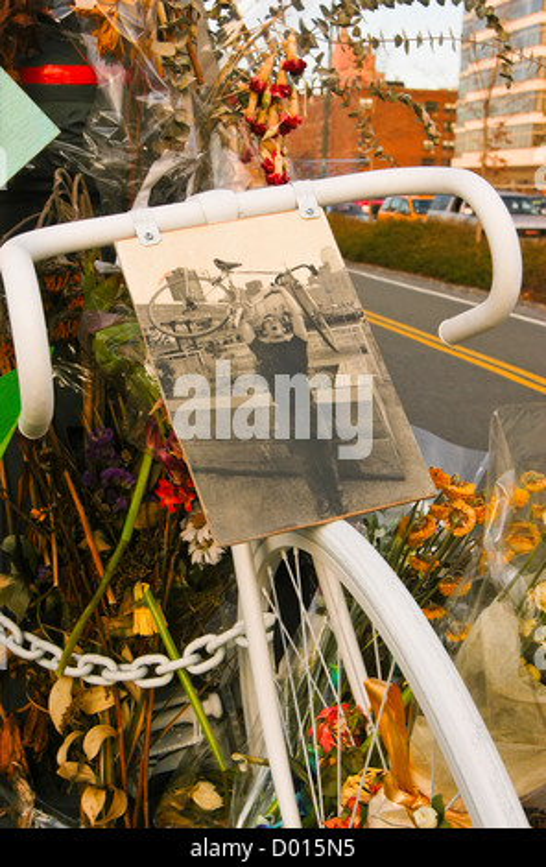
how far the bicycle tire at <404, 652> from the sepia photograph at <272, 375>
Reply in plain English.
Straight-line distance, the bicycle tire at <404, 652> to the sepia photograph at <272, 375>: 31 centimeters.
Looking at this photo, what's the depth of the bicycle front wheel? Answer in a sentence.
The estimated depth of the bicycle front wheel from the camera is 157 centimeters.
which one is more distant the surface at <74, 168> or the sepia photograph
Answer in a sentence.
Checking the surface at <74, 168> against the sepia photograph, the farther from the camera turns out to be the surface at <74, 168>.
In this image, is the bicycle tire at <404, 652> over 200 centimeters away from the camera?
No
